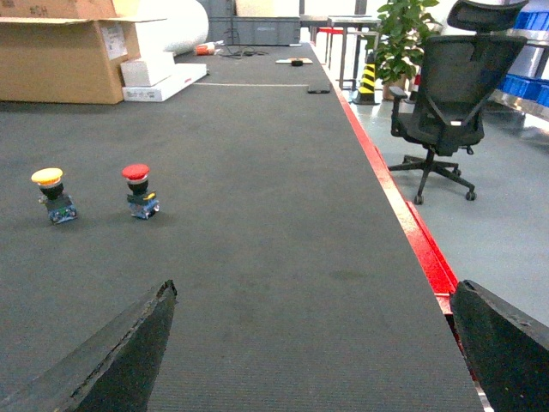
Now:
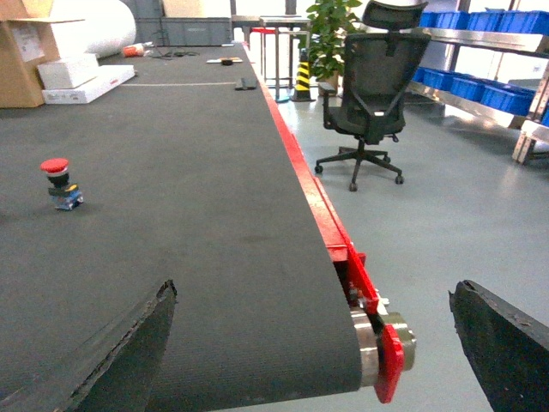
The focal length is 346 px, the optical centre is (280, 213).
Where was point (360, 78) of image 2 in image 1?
[438, 84]
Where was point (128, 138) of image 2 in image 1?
[202, 141]
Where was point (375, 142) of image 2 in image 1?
[447, 154]
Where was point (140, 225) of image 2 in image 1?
[218, 244]
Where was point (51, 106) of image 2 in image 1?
[129, 103]
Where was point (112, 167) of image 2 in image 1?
[187, 173]
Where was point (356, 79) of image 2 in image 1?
[433, 85]
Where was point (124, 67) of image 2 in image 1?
[198, 66]
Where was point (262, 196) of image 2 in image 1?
[350, 220]
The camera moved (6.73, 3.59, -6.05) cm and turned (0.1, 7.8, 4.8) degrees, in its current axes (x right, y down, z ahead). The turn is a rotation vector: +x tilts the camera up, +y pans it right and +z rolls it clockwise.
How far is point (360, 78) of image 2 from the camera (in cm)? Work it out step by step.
Same point in image 1: (438, 84)
Lens distortion: small
With the camera's turn undone = (438, 84) rotated by (-0.1, -7.8, -4.8) degrees = (374, 81)
Disparity in x = 374 - 360 = 14 px
Pixels from centre = 374 - 280 = 94 px
Depth = (focal length · move right - pixels from centre · move ahead) / disparity = (346 · 6.73 - 94 · (-6.05)) / 14 = (2328.58 - (-568.7)) / 14 = 2897.28 / 14 = 206.9 cm
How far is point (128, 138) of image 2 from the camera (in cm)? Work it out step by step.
Same point in image 1: (202, 141)
Lens distortion: small
With the camera's turn undone = (202, 141) rotated by (-0.1, -7.8, -4.8) degrees = (145, 148)
Disparity in x = 145 - 128 = 17 px
Pixels from centre = 145 - 280 = -135 px
Depth = (focal length · move right - pixels from centre · move ahead) / disparity = (346 · 6.73 - (-135) · (-6.05)) / 17 = (2328.58 - 816.75) / 17 = 1511.83 / 17 = 88.9 cm
